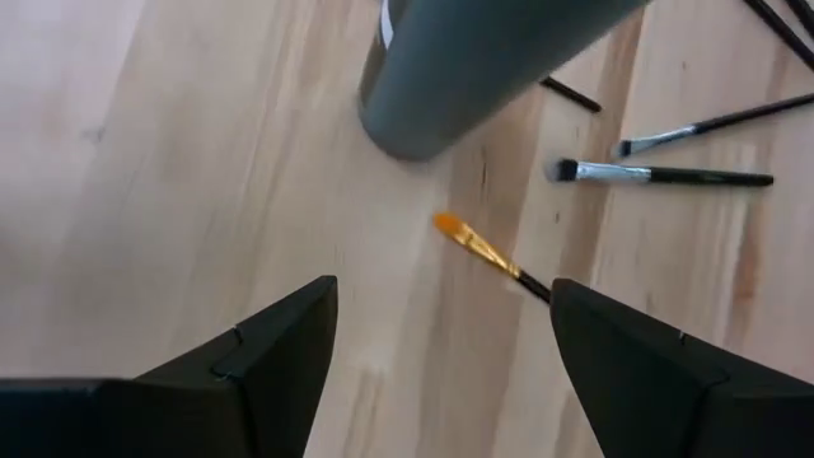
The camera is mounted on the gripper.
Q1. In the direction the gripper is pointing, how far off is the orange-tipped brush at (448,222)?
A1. 81 mm

